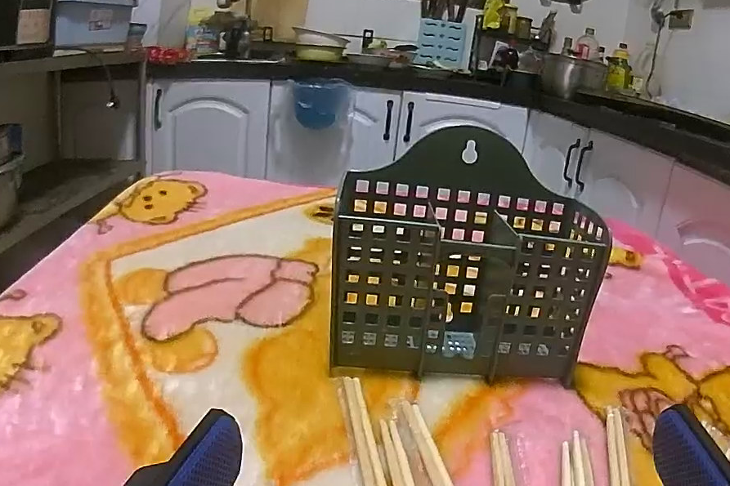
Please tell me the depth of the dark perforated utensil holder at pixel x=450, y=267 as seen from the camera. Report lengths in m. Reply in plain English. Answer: From where the picture was taken, the dark perforated utensil holder at pixel x=450, y=267 is about 0.330 metres away.
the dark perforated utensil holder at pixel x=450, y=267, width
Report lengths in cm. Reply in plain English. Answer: The span of the dark perforated utensil holder at pixel x=450, y=267 from edge to edge is 17.6 centimetres.
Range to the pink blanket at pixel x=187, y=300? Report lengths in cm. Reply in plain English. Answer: Measured from the camera, the pink blanket at pixel x=187, y=300 is 38.2 centimetres away.
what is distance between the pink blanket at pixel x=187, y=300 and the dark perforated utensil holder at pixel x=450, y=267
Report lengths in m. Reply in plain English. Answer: The Euclidean distance from the pink blanket at pixel x=187, y=300 to the dark perforated utensil holder at pixel x=450, y=267 measures 0.225 metres.
